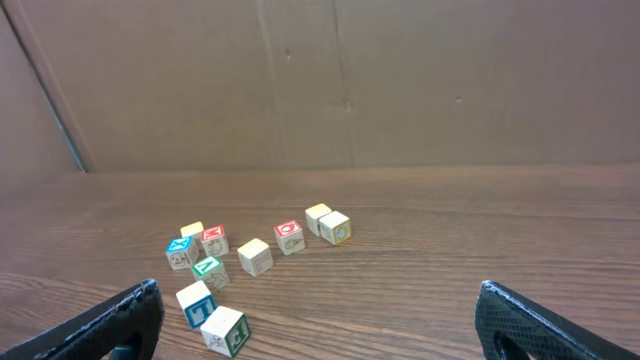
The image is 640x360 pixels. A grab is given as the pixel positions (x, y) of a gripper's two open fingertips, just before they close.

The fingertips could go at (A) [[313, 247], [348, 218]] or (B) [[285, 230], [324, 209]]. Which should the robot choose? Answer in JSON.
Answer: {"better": "A", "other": "slips"}

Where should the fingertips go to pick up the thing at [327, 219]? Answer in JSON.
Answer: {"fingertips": [[303, 223], [343, 244]]}

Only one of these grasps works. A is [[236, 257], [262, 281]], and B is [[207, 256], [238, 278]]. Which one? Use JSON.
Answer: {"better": "A", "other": "misses"}

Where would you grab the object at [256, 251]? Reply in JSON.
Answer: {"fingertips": [[239, 274], [274, 252]]}

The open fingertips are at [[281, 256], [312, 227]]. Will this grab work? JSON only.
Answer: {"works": false, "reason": "blocked"}

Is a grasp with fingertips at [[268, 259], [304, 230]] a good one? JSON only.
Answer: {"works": false, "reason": "blocked"}

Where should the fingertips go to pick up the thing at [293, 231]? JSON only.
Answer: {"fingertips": [[271, 250], [308, 235]]}

